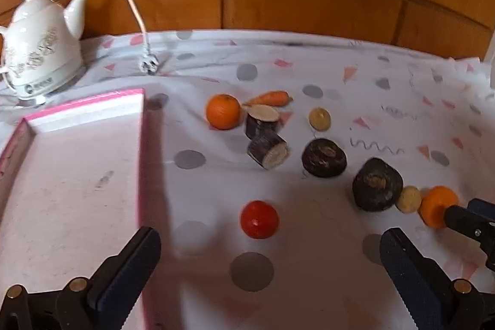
Question: width of the red tomato? A rough figure will do.
Answer: 1 in

Question: Please identify which of the shallow pink tray and the white electric kettle is nearest the camera.
Answer: The shallow pink tray

